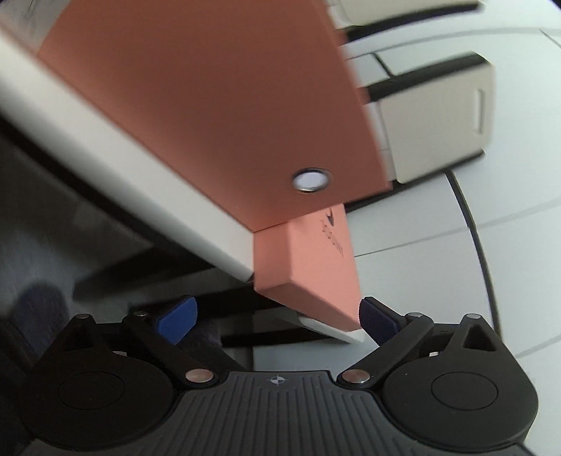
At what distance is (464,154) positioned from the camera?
612 mm

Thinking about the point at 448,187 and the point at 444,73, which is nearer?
the point at 444,73

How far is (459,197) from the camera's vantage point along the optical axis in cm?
62.7

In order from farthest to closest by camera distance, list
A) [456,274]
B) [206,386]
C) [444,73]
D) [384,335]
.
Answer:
1. [456,274]
2. [444,73]
3. [384,335]
4. [206,386]

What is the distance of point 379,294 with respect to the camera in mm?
630

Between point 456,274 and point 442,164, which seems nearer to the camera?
point 456,274

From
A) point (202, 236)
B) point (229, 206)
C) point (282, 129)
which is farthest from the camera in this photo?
point (229, 206)

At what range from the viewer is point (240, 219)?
0.225m

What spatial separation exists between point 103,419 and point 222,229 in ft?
0.574

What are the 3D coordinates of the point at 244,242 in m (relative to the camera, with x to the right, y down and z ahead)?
(-0.031, 0.012, 0.227)

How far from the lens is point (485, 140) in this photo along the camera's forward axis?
1.875 ft

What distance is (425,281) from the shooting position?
588 millimetres

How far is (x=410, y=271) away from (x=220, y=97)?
0.635 metres

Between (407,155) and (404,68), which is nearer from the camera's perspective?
(407,155)

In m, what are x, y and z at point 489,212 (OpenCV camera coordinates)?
(0.578, -0.048, 0.567)

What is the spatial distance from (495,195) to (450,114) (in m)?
0.286

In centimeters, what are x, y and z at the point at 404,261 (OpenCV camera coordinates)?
(32.4, 8.5, 63.5)

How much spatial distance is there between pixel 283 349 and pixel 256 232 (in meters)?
0.555

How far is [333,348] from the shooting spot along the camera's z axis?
628 mm

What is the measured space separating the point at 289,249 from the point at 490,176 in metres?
0.746

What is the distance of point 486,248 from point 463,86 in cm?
40.7

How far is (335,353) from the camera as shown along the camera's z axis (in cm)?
62.1

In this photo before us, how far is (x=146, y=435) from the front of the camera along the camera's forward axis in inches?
1.38
